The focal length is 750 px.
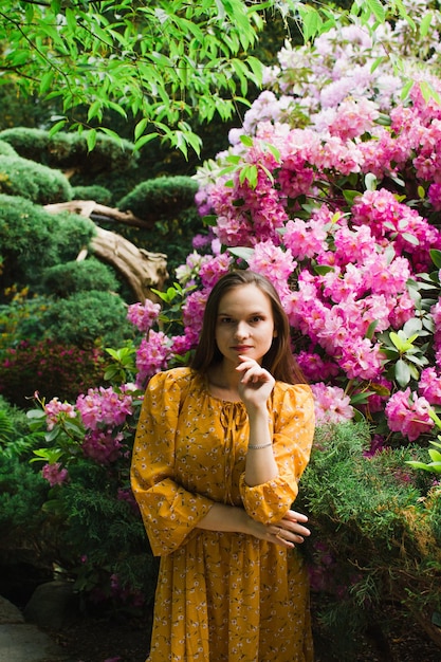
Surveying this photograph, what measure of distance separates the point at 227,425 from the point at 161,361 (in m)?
0.85

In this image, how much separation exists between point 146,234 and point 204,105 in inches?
259

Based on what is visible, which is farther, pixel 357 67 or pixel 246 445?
pixel 357 67

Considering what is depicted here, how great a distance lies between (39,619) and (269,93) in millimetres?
2546

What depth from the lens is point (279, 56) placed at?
387 cm

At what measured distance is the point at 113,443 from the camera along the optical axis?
2.75 m

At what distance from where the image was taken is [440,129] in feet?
8.73

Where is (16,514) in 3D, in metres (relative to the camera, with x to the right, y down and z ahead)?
(-0.89, 0.80, 3.28)

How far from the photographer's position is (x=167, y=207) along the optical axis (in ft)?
26.5

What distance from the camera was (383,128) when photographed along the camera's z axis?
2.83 metres

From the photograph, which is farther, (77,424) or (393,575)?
(77,424)

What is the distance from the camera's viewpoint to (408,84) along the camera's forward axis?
2365 millimetres

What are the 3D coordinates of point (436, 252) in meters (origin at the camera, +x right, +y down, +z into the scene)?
(0.71, -0.26, 2.49)

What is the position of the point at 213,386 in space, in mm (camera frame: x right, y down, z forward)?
(-19, 143, 1936)

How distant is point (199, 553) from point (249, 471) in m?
0.32

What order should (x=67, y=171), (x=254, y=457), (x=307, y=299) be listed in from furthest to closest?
(x=67, y=171) > (x=307, y=299) > (x=254, y=457)

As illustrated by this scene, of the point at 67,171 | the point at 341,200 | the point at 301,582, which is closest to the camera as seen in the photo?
the point at 301,582

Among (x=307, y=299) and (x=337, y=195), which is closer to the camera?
(x=307, y=299)

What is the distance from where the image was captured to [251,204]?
2.65 m

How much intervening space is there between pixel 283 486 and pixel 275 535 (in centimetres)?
13

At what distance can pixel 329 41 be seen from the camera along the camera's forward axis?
387cm

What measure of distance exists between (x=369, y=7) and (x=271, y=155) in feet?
1.94

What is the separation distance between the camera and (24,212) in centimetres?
520
